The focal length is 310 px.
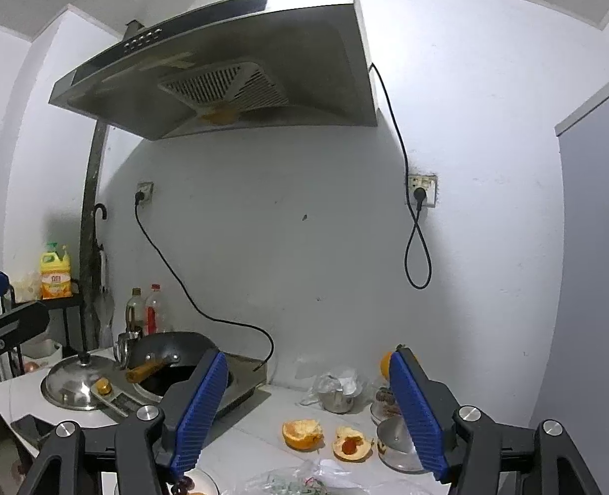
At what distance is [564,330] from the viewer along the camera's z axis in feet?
1.540

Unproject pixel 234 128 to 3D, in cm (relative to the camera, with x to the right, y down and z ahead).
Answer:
(-24.0, -41.6, 98.8)

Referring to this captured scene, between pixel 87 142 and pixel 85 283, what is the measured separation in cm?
65.0

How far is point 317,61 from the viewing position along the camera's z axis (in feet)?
1.850

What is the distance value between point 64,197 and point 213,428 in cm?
121.1

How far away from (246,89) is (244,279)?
1.891 ft

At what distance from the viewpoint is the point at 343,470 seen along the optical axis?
407 millimetres

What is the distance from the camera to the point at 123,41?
0.488 m

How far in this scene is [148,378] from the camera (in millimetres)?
644

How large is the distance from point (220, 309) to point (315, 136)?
0.637 metres

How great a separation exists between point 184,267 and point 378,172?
0.720 meters

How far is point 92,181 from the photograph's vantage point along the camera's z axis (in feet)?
3.604

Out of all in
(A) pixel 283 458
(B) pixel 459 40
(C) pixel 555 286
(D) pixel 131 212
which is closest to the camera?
(A) pixel 283 458

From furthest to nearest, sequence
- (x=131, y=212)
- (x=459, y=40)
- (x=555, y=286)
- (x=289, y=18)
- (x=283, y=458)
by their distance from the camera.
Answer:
1. (x=131, y=212)
2. (x=459, y=40)
3. (x=555, y=286)
4. (x=283, y=458)
5. (x=289, y=18)

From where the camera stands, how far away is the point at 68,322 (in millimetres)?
1091

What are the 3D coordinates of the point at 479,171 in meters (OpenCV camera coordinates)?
(0.505, -0.229, 0.764)

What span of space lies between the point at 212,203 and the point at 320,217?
380 mm

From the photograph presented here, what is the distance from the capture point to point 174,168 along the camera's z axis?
41.57 inches

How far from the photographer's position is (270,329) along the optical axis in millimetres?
926

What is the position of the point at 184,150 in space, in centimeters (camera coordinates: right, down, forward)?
(-44.9, -37.0, 104.7)

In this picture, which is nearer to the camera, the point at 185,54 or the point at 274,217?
the point at 185,54

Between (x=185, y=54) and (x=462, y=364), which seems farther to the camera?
(x=462, y=364)
